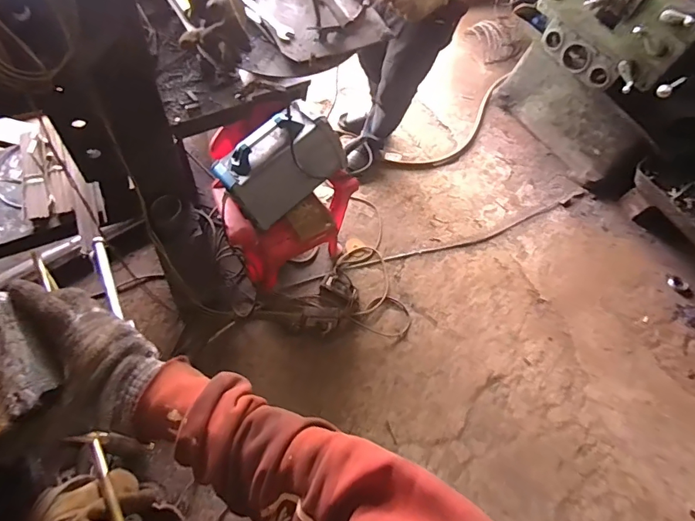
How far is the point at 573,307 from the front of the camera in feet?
5.413

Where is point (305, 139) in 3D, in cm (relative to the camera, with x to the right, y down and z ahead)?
(-12.5, -35.3, 126.1)

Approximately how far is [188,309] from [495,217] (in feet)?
3.869

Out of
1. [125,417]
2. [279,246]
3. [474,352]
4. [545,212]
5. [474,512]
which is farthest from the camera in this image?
[545,212]

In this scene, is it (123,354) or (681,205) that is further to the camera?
(681,205)

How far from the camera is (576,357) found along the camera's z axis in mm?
1584

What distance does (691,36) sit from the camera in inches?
53.39

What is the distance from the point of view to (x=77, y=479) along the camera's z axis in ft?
1.847

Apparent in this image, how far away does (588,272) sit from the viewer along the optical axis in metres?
1.700

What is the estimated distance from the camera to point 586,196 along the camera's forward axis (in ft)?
6.066

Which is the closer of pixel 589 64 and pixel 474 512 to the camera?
pixel 474 512

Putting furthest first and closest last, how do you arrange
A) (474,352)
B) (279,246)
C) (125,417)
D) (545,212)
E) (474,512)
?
1. (545,212)
2. (474,352)
3. (279,246)
4. (125,417)
5. (474,512)

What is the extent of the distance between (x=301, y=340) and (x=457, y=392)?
504mm

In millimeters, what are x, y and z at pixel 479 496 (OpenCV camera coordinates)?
(353, 642, 1350)

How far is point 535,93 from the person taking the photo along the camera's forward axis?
183.6cm

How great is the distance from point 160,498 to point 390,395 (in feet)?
2.281

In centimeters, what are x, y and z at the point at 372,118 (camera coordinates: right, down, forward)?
(8.8, -54.0, 167.0)

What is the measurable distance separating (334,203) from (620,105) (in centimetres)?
107.7

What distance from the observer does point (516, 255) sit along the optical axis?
171.8 centimetres

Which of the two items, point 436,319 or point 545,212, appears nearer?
point 436,319

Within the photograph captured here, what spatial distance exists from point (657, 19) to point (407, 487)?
63.87 inches

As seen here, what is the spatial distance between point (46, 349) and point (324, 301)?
114.2 centimetres

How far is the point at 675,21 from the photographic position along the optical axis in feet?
4.430
